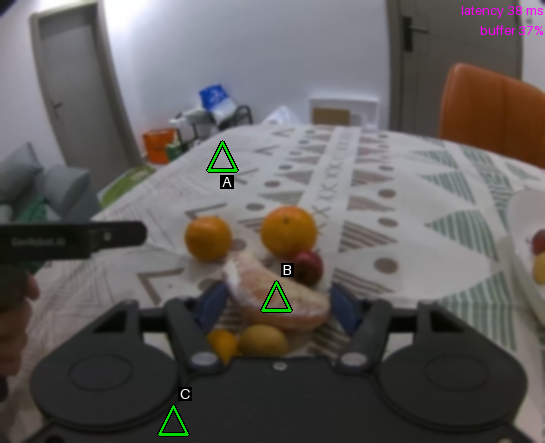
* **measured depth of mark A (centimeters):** 37.3
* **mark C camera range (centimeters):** 3.5
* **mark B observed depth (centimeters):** 12.3
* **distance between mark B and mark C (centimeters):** 9.0
